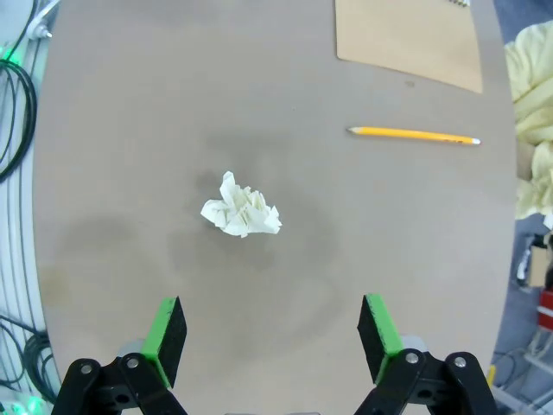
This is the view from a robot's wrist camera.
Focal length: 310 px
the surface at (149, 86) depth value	27 centimetres
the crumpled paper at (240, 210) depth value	27 centimetres
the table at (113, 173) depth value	27 centimetres
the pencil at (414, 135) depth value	31 centimetres
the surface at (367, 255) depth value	31 centimetres
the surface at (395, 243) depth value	32 centimetres
